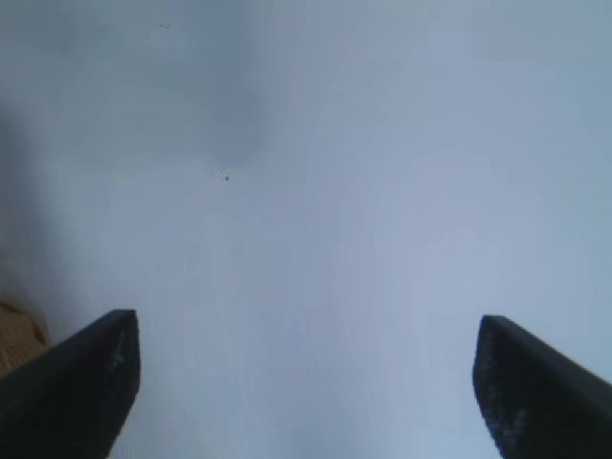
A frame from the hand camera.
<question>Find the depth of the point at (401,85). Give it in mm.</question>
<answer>289 mm</answer>
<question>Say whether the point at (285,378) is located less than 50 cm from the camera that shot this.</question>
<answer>Yes</answer>
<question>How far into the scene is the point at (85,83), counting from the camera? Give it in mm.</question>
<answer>280 mm</answer>
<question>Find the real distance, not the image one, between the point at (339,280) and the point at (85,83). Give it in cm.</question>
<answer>18.6 cm</answer>
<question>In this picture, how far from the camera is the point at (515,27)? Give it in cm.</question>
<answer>28.6 cm</answer>
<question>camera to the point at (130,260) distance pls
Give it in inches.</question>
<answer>11.8 in</answer>
